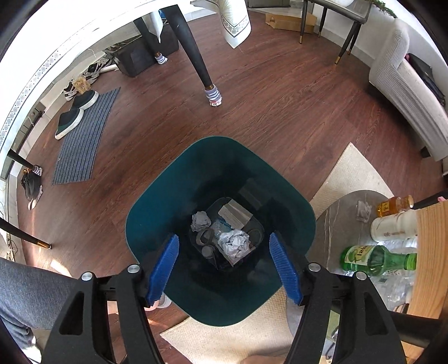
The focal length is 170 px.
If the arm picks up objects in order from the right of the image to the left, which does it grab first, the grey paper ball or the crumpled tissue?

the crumpled tissue

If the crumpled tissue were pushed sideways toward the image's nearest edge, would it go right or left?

right

